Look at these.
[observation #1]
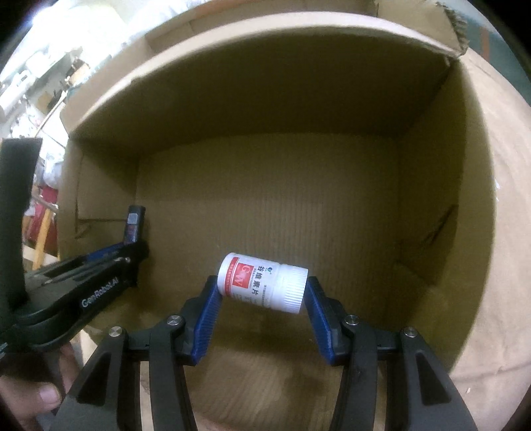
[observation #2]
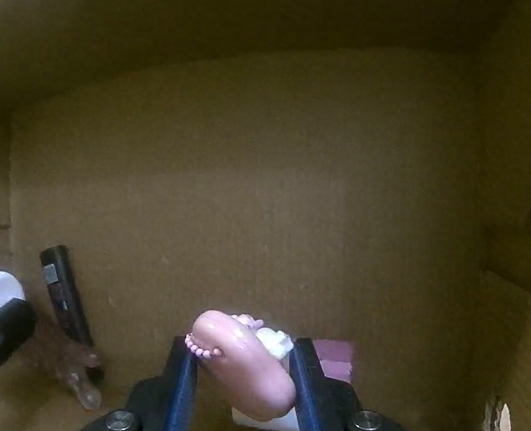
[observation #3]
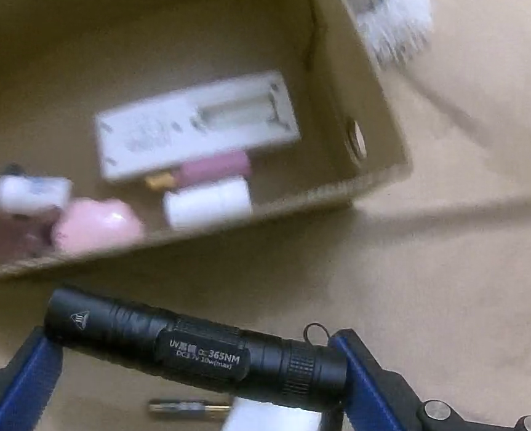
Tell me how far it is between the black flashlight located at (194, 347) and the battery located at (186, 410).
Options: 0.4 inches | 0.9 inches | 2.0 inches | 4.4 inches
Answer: 4.4 inches
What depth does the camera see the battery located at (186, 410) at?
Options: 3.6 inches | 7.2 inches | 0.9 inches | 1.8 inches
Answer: 7.2 inches
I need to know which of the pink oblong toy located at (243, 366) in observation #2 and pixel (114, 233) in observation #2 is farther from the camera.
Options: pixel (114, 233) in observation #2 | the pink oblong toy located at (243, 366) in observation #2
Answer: pixel (114, 233) in observation #2
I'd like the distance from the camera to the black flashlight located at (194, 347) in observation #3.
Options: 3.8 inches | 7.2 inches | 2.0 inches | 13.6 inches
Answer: 3.8 inches
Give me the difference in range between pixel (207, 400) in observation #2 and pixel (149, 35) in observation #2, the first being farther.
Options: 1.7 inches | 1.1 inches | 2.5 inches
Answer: 1.1 inches
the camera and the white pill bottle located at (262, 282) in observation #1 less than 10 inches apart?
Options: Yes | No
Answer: Yes
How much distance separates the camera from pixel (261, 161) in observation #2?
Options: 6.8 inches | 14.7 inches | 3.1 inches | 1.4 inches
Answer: 6.8 inches
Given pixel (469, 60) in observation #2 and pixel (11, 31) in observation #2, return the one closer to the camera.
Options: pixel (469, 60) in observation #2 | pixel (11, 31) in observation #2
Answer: pixel (11, 31) in observation #2
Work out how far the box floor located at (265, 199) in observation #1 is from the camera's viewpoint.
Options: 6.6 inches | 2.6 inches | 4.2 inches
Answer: 6.6 inches
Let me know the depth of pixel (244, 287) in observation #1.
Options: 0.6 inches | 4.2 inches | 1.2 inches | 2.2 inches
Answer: 4.2 inches
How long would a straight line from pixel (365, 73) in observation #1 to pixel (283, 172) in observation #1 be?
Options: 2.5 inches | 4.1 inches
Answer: 4.1 inches
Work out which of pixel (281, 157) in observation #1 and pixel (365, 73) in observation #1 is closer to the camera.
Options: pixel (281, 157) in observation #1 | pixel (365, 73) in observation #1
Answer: pixel (365, 73) in observation #1
